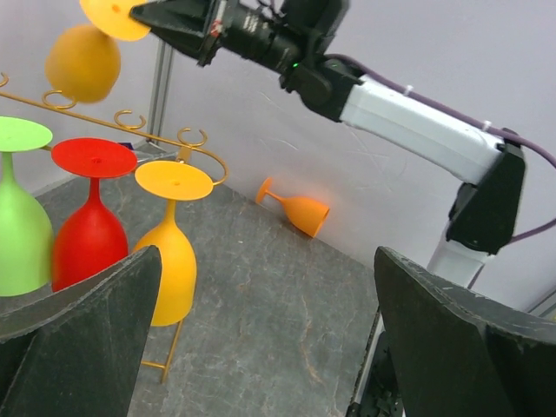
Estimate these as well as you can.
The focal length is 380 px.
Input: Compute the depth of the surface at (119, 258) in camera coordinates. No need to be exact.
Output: approximately 40 cm
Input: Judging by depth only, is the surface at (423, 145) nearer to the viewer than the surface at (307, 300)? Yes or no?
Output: yes
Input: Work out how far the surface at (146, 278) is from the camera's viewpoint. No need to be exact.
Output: approximately 13 cm
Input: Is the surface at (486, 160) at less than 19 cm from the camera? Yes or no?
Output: no
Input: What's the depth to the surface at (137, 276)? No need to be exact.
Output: approximately 12 cm
